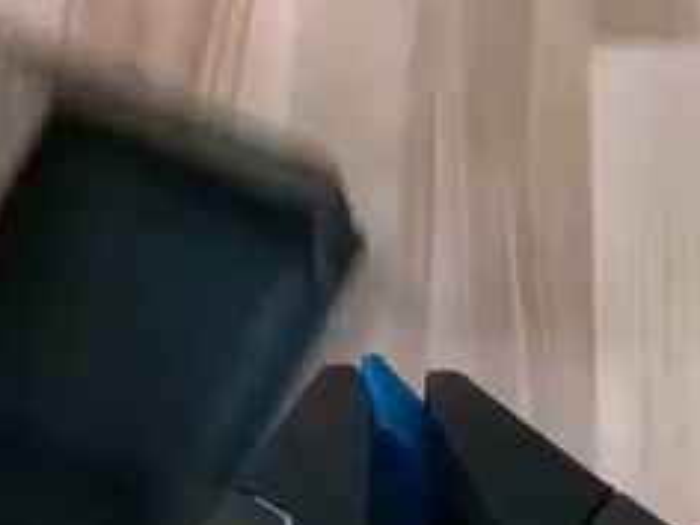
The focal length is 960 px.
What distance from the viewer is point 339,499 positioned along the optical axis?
0.073m

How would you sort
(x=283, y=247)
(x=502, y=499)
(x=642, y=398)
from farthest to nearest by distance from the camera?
(x=283, y=247), (x=642, y=398), (x=502, y=499)

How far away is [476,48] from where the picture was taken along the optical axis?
0.285 m

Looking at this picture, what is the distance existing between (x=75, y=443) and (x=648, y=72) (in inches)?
7.57

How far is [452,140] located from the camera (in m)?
0.278

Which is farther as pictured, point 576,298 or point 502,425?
point 576,298

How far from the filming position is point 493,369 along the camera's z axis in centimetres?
25.8

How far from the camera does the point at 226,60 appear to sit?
0.960 feet

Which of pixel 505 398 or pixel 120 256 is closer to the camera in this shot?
pixel 505 398

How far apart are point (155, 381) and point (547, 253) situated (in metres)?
0.114

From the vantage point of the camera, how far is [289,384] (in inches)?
10.26

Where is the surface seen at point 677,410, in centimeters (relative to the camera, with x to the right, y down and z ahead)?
(8.5, 3.8, 24.9)

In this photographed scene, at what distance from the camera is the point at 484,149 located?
0.904 feet

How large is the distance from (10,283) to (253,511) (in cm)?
22.8

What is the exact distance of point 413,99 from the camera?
0.927ft

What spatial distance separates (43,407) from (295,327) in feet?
0.244

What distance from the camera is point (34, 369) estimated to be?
10.69 inches

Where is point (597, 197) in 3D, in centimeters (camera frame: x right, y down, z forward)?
(6.9, -1.8, 26.8)

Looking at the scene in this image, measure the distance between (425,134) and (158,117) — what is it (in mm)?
80

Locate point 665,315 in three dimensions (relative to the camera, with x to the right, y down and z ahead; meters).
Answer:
(0.084, 0.014, 0.257)

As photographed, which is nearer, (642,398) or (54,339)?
(642,398)

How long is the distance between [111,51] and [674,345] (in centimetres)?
18.8

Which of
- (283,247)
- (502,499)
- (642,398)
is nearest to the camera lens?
(502,499)
